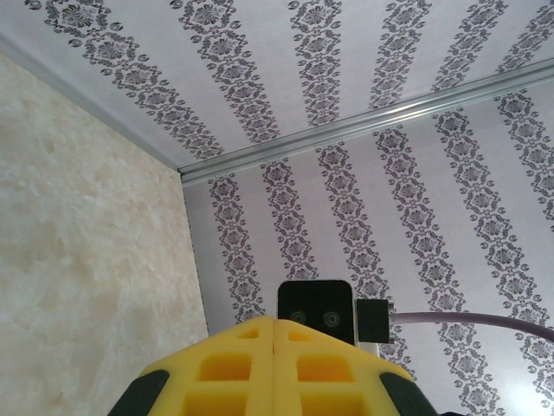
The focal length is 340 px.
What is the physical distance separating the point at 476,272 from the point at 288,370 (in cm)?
74.9

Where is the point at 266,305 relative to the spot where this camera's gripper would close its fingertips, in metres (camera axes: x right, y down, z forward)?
(-0.012, 0.172, 0.651)

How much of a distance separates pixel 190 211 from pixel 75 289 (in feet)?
1.532

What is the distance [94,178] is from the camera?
444mm

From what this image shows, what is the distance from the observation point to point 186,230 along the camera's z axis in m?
0.713

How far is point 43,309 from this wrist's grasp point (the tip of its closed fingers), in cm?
31.3

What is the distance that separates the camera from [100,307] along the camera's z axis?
391mm

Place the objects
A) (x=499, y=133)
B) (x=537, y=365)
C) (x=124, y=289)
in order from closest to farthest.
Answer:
(x=124, y=289) < (x=537, y=365) < (x=499, y=133)

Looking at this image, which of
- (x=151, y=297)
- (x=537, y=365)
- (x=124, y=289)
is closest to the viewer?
(x=124, y=289)

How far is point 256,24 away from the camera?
1.484 ft

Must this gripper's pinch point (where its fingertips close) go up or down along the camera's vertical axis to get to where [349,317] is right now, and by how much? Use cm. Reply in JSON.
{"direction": "down", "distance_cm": 2.1}

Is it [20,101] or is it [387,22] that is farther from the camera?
[387,22]

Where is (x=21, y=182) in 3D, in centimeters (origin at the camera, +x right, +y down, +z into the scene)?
(-24.3, -2.8, 32.7)

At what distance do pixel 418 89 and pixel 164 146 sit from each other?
1.801ft

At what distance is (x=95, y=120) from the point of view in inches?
18.96

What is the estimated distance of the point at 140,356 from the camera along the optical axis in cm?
43.9

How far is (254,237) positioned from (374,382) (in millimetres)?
724

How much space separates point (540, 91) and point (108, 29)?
0.847m

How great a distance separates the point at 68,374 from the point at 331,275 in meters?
0.524

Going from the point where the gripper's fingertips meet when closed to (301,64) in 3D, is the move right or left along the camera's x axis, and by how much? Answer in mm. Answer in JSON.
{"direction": "right", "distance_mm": 49}

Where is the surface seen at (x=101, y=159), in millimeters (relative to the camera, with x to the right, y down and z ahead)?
(-236, -71, 472)

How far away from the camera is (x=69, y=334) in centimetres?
33.7

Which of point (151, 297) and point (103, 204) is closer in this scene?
point (103, 204)

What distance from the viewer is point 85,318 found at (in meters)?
0.362

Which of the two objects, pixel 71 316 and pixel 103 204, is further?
pixel 103 204

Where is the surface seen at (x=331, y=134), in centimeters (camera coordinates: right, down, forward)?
(13.7, -17.4, 78.1)

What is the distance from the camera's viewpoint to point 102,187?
17.97 inches
